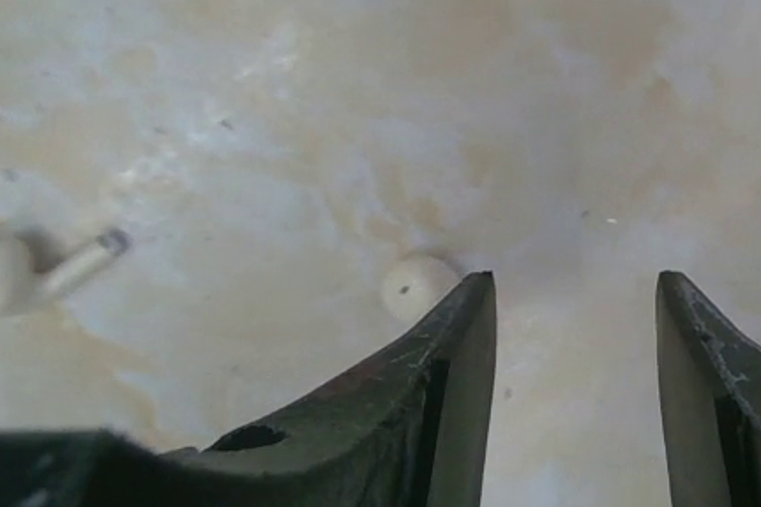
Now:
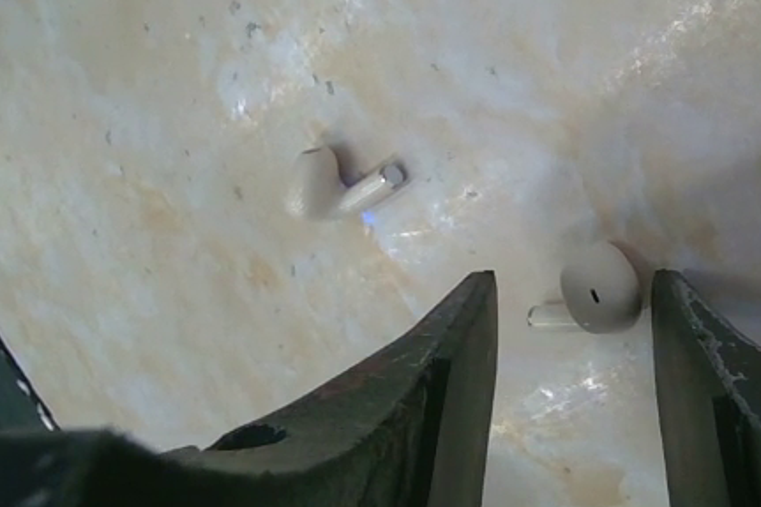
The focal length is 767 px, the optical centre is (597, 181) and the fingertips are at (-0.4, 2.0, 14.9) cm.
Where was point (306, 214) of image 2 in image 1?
out of view
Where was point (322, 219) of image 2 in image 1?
[17, 313]
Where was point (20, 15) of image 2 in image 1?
out of view
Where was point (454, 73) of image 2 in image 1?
[182, 133]
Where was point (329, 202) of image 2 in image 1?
[27, 289]
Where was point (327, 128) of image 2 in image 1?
[4, 218]
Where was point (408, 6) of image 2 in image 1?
[126, 80]
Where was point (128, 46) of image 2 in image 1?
out of view
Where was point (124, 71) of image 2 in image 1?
out of view
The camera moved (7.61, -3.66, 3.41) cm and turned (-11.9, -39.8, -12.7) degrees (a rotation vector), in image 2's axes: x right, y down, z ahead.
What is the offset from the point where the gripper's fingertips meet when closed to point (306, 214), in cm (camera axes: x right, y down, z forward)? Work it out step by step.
Match in image 1: out of view, so can't triangulate
Depth ≈ 18.2 cm
Right of the camera = (x - centre x) × depth / focal length = (306 - 597) × 18.2 / 767 = -6.9 cm
Down from the camera = (y - centre y) × depth / focal length = (214 - 181) × 18.2 / 767 = 0.8 cm
From the fingertips = (right, down, depth) - fingertips = (-6.9, 0.8, 18.2) - (-0.4, 2.0, 14.9) = (-6.5, -1.2, 3.3) cm
Is that point where the fingertips would close? no
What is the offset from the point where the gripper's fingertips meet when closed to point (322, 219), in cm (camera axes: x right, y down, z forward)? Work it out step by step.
Match in image 1: (17, 313)
Lens distortion: small
Corrected for the turn = (17, 313) rotated by (11.9, 39.8, 12.7) degrees = (636, 87)
Parallax in x = 636 - 322 = 314 px
Pixels from centre = 636 - 597 = 39 px
Depth = (focal length × move right - pixels from centre × move ahead) / parallax = (767 × 7.61 - 39 × 3.41) / 314 = (5836.87 - 132.99) / 314 = 5703.88 / 314 = 18.2 cm
Right of the camera = (x - centre x) × depth / focal length = (322 - 597) × 18.2 / 767 = -6.5 cm
Down from the camera = (y - centre y) × depth / focal length = (219 - 181) × 18.2 / 767 = 0.9 cm
From the fingertips = (right, down, depth) - fingertips = (-6.5, 0.9, 18.2) - (-0.4, 2.0, 14.9) = (-6.1, -1.1, 3.3) cm
Is that point where the fingertips would close? no
